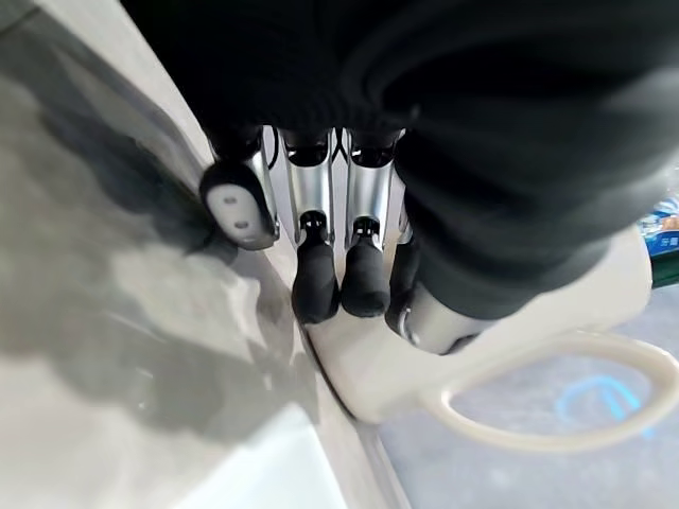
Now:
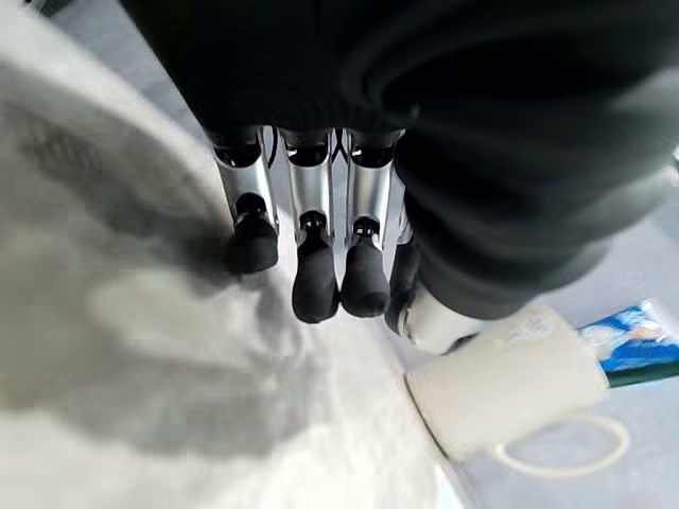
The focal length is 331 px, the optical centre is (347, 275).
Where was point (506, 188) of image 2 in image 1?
on the gripper
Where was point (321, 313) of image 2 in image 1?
on the gripper
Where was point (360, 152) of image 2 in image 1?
on the gripper
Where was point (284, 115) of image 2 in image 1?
on the gripper
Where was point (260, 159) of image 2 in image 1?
on the gripper
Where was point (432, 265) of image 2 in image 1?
on the gripper
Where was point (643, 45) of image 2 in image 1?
on the gripper
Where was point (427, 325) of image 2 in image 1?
on the gripper
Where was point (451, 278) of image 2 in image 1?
on the gripper
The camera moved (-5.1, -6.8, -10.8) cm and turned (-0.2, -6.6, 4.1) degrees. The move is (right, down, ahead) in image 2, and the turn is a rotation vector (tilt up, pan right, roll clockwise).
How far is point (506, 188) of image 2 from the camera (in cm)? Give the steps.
Same point in image 1: it moves with the camera, so can't triangulate
Depth ≈ 5.4 cm
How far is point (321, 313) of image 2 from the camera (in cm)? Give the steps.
Same point in image 1: it moves with the camera, so can't triangulate
Depth ≈ 11.0 cm
